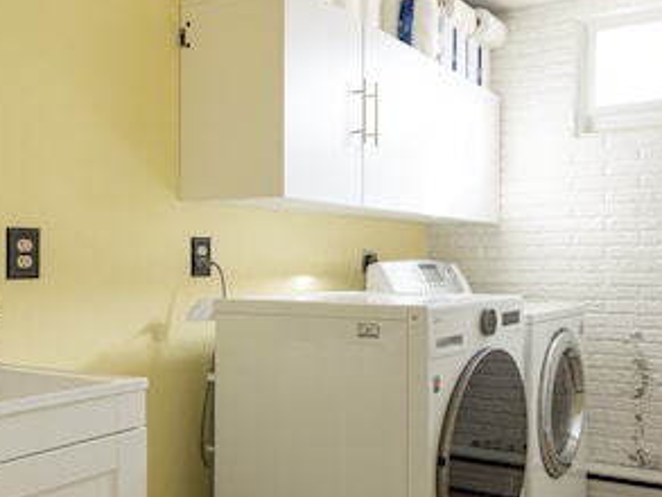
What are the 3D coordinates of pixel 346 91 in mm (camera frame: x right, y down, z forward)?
(70, -538, 2316)

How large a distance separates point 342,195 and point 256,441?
84 cm

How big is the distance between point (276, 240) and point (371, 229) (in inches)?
25.9

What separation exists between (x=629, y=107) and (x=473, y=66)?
79 cm

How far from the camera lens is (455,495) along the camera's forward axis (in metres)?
1.79

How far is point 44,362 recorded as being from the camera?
198 cm

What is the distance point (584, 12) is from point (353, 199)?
1.70 meters

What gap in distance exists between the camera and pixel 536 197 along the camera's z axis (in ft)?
10.6

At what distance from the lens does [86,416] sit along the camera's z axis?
1457 mm

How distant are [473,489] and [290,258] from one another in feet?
3.92

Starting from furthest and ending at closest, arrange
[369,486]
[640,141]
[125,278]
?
[640,141], [125,278], [369,486]

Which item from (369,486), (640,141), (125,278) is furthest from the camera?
(640,141)

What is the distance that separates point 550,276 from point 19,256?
7.43 feet

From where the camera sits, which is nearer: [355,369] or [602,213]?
[355,369]

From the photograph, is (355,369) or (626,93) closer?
(355,369)

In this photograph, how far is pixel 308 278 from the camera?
2.80 metres

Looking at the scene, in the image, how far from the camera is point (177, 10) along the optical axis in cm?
231

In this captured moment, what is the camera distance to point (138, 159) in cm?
221

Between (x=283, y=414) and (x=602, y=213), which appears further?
(x=602, y=213)

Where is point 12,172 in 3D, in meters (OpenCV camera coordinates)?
(-0.79, -0.19, 1.93)

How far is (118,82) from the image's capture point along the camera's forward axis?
2.16m

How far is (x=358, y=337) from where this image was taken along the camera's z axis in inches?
73.4

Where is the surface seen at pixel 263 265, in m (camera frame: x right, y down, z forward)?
(-0.23, 0.06, 2.59)
